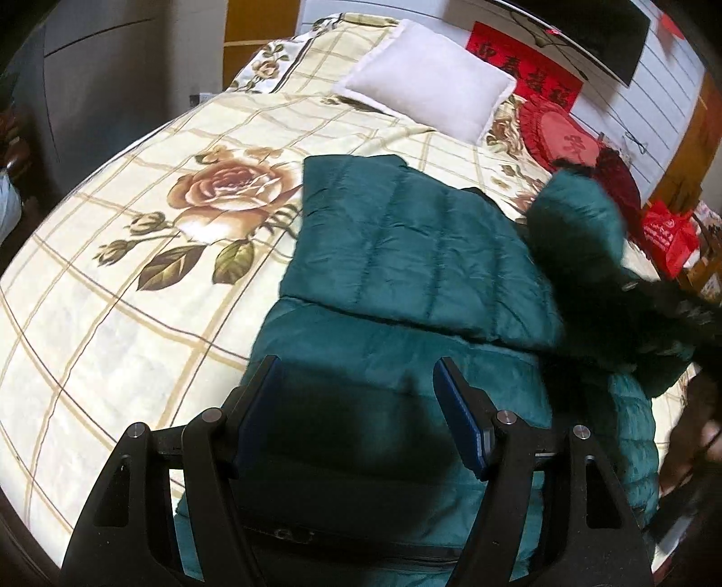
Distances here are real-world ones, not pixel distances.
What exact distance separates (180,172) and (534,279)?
420 mm

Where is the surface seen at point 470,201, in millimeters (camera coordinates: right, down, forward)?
(109, -91, 243)

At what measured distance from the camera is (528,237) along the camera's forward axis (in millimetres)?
230

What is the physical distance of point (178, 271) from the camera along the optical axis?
202 millimetres

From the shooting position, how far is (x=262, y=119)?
1.281 feet

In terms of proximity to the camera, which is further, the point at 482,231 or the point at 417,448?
the point at 482,231

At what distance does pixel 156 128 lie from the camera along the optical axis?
964 millimetres

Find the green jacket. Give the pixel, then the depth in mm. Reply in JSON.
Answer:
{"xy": [406, 253], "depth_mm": 192}

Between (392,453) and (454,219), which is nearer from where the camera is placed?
(392,453)

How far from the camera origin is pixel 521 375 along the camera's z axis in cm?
17.1

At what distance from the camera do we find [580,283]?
0.163 meters

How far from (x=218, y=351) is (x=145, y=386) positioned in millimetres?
63

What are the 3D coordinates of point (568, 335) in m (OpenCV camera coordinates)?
(0.169, 0.032, 0.174)

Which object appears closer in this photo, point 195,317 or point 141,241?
point 195,317

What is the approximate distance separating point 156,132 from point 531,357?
0.647 m

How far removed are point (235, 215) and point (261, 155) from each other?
13.8 centimetres

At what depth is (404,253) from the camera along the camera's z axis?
0.628ft

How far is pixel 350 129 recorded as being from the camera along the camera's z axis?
0.441 meters
